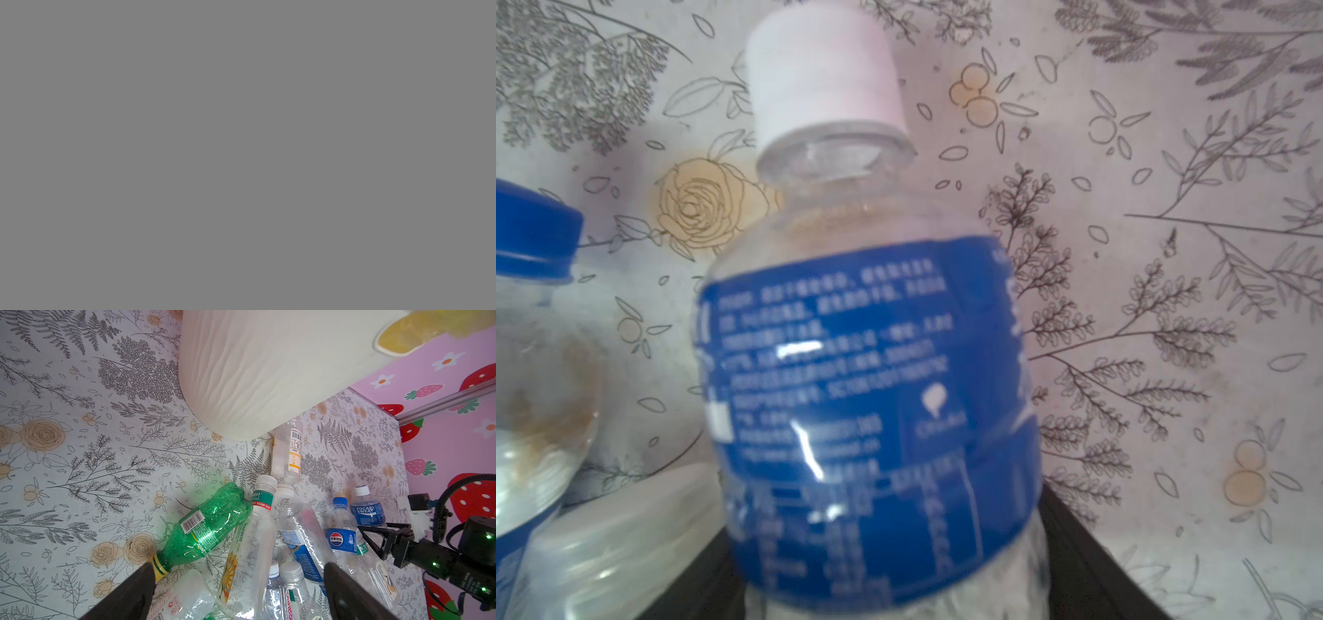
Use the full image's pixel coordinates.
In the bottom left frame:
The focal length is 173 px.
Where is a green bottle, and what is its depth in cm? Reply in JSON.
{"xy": [207, 524], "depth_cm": 23.6}
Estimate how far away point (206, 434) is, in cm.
32.3
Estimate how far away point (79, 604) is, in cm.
21.0
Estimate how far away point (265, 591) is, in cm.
26.0
